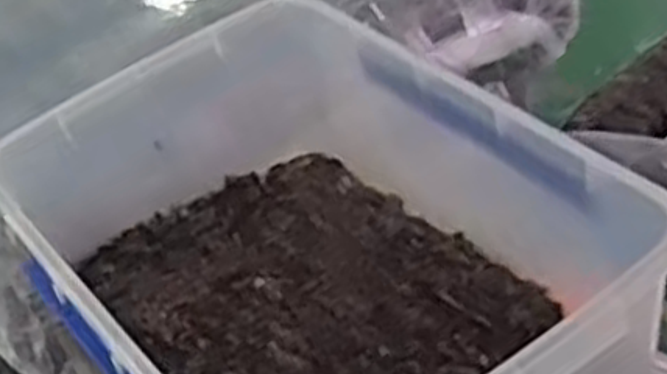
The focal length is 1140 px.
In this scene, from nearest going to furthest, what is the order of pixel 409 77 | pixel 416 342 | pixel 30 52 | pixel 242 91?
pixel 416 342 < pixel 409 77 < pixel 242 91 < pixel 30 52

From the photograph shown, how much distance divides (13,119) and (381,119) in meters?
0.312

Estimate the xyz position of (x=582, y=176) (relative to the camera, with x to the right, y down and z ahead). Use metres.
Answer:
(0.148, -0.006, 0.694)

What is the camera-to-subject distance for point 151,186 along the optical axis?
0.911 meters

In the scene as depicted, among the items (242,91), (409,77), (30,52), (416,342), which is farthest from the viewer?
(30,52)

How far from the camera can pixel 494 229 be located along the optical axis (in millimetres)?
831

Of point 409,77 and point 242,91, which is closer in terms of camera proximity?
point 409,77

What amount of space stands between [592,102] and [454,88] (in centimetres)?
170.6

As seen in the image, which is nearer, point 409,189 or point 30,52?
point 409,189

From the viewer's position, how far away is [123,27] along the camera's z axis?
1055 millimetres

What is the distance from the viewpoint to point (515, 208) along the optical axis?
795 mm

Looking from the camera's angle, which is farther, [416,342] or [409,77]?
[409,77]

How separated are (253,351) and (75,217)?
20.9 centimetres

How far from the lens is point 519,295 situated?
2.548 feet

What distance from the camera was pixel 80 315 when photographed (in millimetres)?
668

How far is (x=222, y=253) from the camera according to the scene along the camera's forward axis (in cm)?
84.4

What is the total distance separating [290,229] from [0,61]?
353 mm

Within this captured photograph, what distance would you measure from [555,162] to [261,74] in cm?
29.1

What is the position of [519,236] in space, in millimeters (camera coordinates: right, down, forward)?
(131, 35, 810)

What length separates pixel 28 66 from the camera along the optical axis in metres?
1.012

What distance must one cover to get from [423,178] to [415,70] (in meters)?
0.101

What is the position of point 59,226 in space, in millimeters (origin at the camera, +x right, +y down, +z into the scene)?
(-208, 30, 857)

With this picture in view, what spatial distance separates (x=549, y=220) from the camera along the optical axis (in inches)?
30.22
